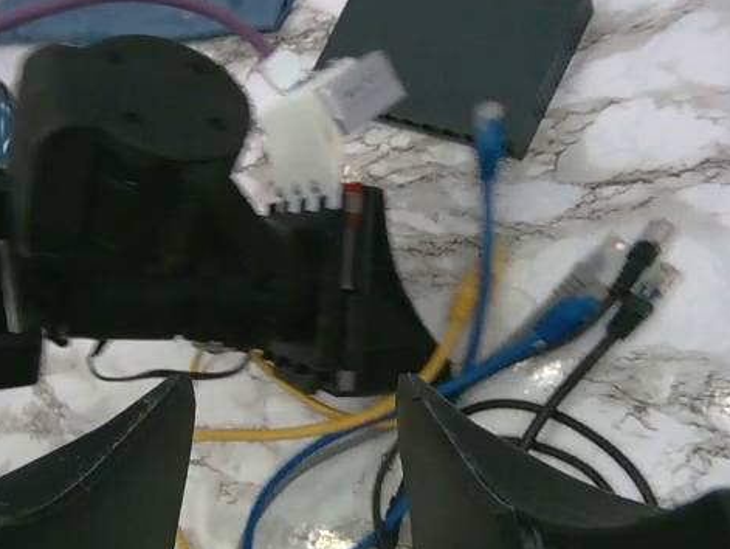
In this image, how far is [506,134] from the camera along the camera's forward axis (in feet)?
1.16

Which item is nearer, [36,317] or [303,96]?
[36,317]

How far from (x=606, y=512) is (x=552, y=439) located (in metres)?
0.27

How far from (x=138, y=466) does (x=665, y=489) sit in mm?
275

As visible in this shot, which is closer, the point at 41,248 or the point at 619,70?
the point at 41,248

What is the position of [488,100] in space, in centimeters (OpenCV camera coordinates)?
(7.1, -10.0, 36.4)

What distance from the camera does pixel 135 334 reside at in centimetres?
23.8

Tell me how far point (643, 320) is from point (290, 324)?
0.595 feet

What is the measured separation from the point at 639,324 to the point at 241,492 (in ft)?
0.85

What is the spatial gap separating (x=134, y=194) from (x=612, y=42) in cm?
30.4

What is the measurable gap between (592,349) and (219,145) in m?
0.23

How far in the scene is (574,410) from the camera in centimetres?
32.0

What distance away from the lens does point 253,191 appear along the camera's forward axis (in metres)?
0.46

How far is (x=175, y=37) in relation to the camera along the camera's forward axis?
1.727 feet

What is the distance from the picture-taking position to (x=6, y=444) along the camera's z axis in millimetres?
497

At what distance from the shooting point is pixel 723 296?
308 millimetres

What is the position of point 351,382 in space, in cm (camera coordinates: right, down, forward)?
(-0.7, 4.8, 27.0)

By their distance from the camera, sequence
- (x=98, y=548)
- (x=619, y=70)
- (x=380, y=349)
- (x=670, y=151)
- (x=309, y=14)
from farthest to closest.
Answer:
(x=309, y=14) > (x=619, y=70) > (x=670, y=151) > (x=380, y=349) > (x=98, y=548)

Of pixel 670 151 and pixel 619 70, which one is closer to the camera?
pixel 670 151

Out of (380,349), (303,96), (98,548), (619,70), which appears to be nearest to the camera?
(98,548)

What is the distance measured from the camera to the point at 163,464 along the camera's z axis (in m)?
0.11

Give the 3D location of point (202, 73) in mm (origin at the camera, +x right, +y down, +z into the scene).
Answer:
(-52, -64, 193)

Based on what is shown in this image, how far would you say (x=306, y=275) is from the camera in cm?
26.6
